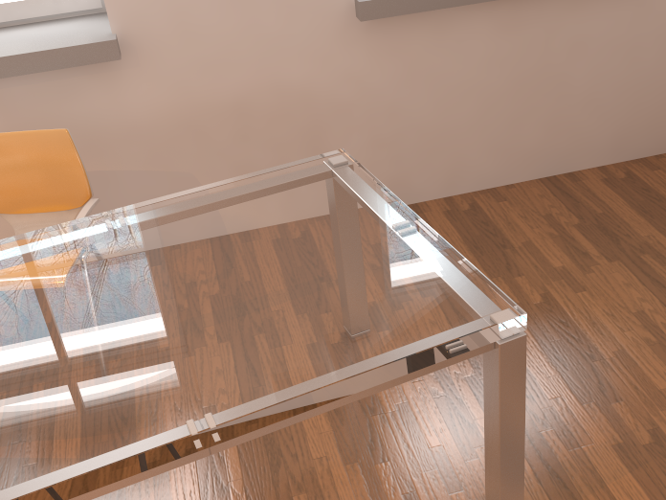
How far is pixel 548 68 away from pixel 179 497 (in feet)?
8.08

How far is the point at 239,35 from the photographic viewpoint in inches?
136

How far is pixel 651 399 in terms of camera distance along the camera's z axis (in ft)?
8.91

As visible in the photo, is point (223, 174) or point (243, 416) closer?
point (243, 416)

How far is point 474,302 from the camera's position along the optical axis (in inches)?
79.0

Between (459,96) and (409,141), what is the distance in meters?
0.30

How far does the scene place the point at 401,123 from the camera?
12.4 feet

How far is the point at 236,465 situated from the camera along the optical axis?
268 cm

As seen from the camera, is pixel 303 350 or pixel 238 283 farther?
pixel 238 283

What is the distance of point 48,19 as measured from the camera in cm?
360

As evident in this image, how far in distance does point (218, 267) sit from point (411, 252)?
1.68 feet

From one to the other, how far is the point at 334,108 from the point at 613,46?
1.33m

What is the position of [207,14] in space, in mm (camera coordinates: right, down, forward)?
(-495, -927, 3381)

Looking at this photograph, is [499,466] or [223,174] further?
[223,174]

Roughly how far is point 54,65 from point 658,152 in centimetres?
284

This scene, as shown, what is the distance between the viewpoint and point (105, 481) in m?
1.70

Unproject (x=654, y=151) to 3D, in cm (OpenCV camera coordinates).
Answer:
(161, -49, 417)

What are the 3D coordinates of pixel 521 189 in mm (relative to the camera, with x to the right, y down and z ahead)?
(900, -291, 4023)

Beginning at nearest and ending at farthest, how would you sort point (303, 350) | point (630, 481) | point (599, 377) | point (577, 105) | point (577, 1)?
point (303, 350)
point (630, 481)
point (599, 377)
point (577, 1)
point (577, 105)

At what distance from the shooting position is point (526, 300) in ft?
10.7

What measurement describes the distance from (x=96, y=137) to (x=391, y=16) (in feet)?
4.29

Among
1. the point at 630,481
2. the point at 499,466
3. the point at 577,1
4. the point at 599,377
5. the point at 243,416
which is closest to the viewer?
the point at 243,416

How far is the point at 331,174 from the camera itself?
2670 mm
